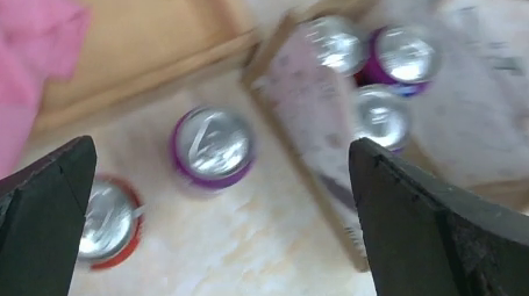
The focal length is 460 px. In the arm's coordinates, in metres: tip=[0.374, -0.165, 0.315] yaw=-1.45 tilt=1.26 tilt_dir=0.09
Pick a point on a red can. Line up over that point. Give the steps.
Red can: at (109, 222)
Spot straight below the gripper: (197, 233)
Error right in the picture ≈ -0.062 m
Error up in the picture ≈ -0.005 m (as if seen from straight overhead; perspective puts the point's pixel above the landing spot)
Picture right, in the arm's axes = (cos(yaw), sin(yaw)) = (cos(-1.45), sin(-1.45)) = (0.121, -0.993)
Picture up, in the arm's axes = (-sin(yaw), cos(yaw)) = (0.993, 0.121)
Move = error right × picture right + error up × picture up = -0.062 × (0.121, -0.993) + (-0.005) × (0.993, 0.121) = (-0.012, 0.061) m
New position = tip + move = (0.374, -0.165) + (-0.012, 0.061) = (0.362, -0.104) m
Distance to move = √((-0.012)² + 0.061²) = 0.062 m
Lined up before moving (within 0.02 m)? 0.062 ≥ 0.02, so no
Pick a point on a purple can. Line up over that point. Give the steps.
Purple can: at (213, 146)
Spot straight below the gripper: (197, 233)
Error right in the picture ≈ 0.007 m
Error up in the picture ≈ 0.050 m
Picture right, in the arm's axes = (cos(yaw), sin(yaw)) = (cos(-1.45), sin(-1.45)) = (0.121, -0.993)
Picture up, in the arm's axes = (-sin(yaw), cos(yaw)) = (0.993, 0.121)
Move = error right × picture right + error up × picture up = 0.007 × (0.121, -0.993) + 0.050 × (0.993, 0.121) = (0.050, -0.001) m
New position = tip + move = (0.374, -0.165) + (0.050, -0.001) = (0.424, -0.166) m
Distance to move = √(0.050² + (-0.001)²) = 0.050 m
Lined up before moving (within 0.02 m)? 0.050 ≥ 0.02, so no
